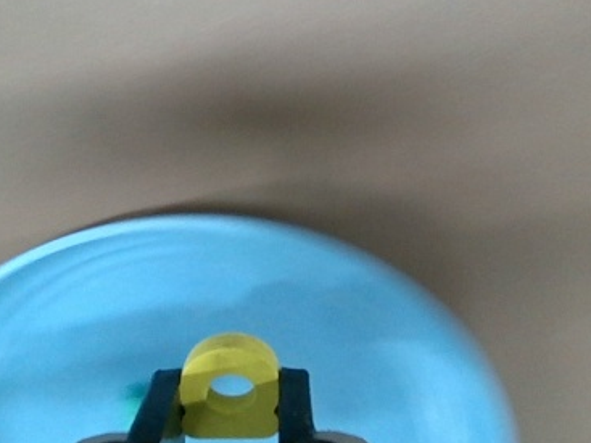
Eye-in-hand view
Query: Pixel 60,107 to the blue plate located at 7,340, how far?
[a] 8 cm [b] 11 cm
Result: a
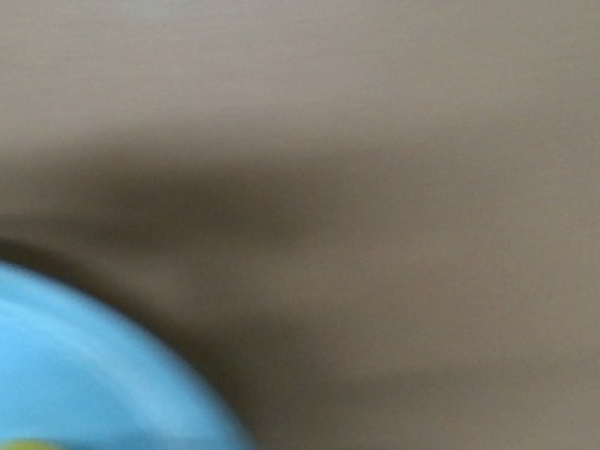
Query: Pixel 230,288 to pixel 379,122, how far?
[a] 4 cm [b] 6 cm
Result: b
